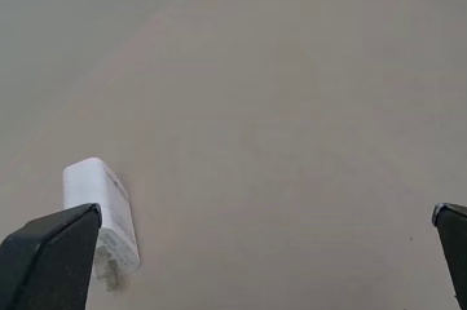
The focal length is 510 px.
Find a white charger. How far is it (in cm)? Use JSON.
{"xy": [89, 181], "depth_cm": 22.8}
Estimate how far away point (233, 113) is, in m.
0.279
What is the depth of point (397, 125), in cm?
24.1
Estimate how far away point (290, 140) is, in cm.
25.5
